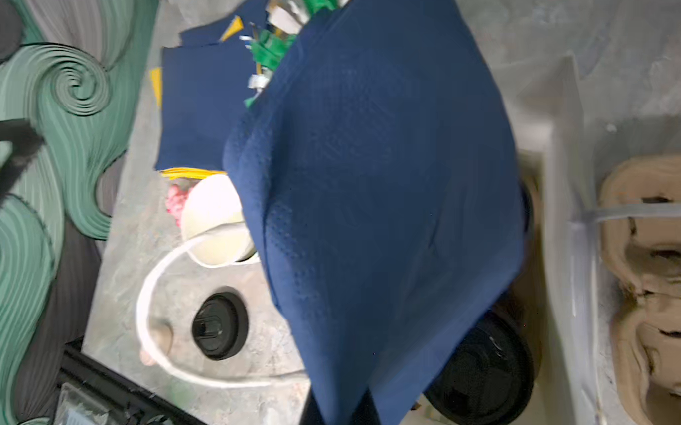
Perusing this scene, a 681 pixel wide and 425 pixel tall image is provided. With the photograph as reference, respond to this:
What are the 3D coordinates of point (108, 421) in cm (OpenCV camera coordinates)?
(-40.4, 33.8, 61.2)

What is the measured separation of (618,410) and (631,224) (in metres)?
0.167

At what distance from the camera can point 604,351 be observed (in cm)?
34.3

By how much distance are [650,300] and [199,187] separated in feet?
1.387

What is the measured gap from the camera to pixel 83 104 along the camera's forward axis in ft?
2.106

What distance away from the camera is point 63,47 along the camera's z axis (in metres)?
0.596

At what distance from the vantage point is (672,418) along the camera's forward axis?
0.283m

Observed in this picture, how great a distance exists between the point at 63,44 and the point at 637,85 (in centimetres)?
87.9

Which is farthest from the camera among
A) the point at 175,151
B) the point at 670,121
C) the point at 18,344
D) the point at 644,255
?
the point at 18,344

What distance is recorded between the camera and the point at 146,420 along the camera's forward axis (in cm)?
57.1

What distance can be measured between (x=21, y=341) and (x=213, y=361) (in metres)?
0.393

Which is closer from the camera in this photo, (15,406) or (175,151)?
(175,151)

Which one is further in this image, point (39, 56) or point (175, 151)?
point (39, 56)

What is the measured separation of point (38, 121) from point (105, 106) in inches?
4.74

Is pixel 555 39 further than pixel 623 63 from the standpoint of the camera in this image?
Yes

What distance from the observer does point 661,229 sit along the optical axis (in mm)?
312

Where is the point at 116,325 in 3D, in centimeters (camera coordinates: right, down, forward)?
(-41.5, 19.3, 63.7)

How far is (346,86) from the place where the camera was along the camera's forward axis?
3.69 inches

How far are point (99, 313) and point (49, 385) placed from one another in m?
0.170

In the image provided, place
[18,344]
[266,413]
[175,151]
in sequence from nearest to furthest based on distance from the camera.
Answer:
1. [266,413]
2. [175,151]
3. [18,344]

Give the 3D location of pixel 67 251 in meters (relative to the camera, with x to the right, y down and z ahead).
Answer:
(-0.537, 0.069, 0.663)

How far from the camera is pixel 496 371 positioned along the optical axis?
0.250 metres

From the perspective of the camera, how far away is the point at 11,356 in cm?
61.7
